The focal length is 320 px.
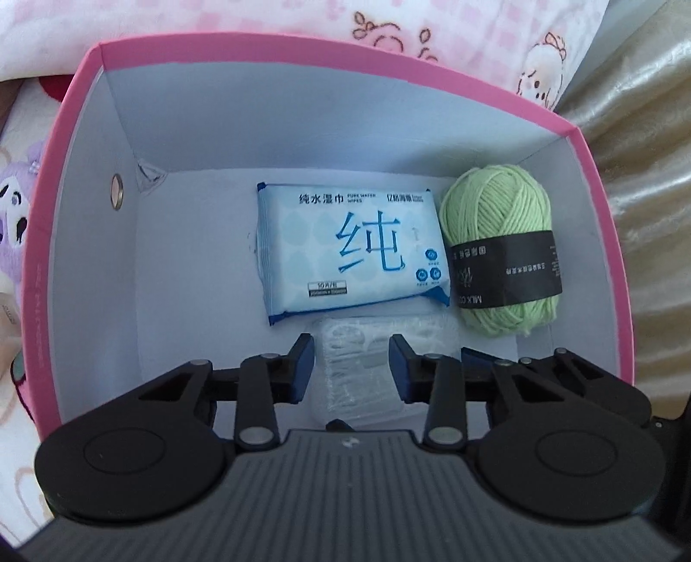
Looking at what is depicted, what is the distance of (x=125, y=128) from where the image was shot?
0.12m

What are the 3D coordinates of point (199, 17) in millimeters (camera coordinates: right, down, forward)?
(-85, -142, 128)

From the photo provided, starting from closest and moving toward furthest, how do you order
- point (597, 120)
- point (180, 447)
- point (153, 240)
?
point (180, 447)
point (153, 240)
point (597, 120)

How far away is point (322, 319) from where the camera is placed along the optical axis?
0.18 metres

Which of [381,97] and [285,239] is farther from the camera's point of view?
[285,239]

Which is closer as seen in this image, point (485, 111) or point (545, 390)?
point (545, 390)

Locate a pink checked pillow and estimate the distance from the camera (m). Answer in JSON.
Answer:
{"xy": [431, 39], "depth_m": 0.181}

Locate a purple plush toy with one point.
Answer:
(13, 224)

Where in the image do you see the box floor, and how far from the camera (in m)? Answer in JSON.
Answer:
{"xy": [194, 281], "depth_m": 0.169}

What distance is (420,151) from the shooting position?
0.20m

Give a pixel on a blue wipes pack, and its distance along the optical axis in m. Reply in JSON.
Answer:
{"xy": [345, 250], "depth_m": 0.184}

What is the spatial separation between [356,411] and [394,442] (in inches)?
4.17

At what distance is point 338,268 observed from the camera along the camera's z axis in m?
0.18

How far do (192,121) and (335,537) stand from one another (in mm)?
166

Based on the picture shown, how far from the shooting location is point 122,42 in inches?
2.89

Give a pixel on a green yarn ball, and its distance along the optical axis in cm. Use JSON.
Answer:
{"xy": [501, 250], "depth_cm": 17.8}

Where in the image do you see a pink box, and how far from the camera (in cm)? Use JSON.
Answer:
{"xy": [600, 185], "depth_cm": 16.5}

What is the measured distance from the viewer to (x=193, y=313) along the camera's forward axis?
165 mm

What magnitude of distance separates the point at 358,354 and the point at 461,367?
0.08m

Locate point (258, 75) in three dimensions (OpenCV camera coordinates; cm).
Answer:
(-3.7, -8.0, 11.3)

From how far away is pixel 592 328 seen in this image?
0.573 feet

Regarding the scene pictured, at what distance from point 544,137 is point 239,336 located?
23.9 cm

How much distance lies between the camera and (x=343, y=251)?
0.18 m
